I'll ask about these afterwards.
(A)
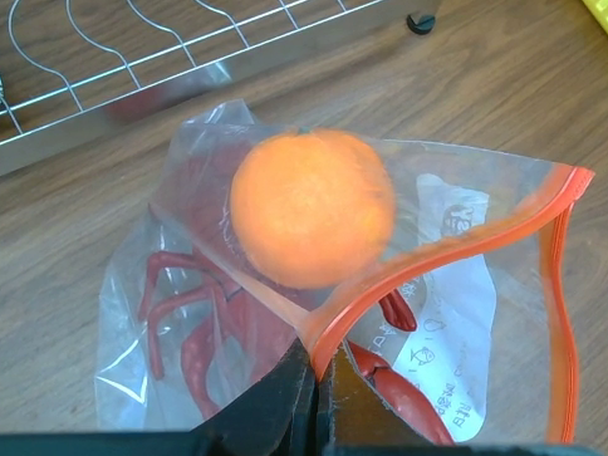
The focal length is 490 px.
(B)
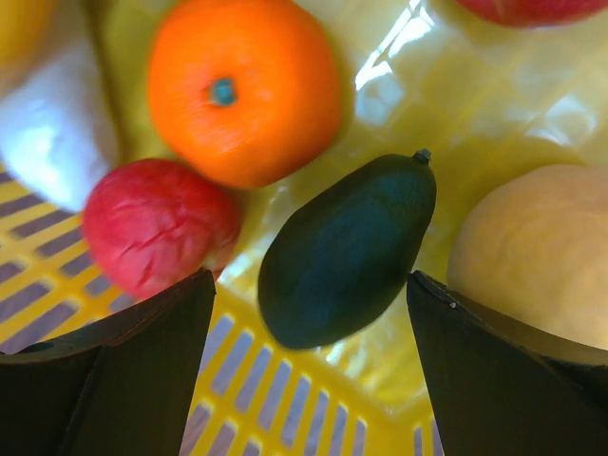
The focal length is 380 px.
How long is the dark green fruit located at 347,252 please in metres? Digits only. 0.084
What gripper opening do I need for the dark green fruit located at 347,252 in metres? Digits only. 0.052
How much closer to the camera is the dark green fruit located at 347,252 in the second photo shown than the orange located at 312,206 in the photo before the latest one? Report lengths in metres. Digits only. 0.065
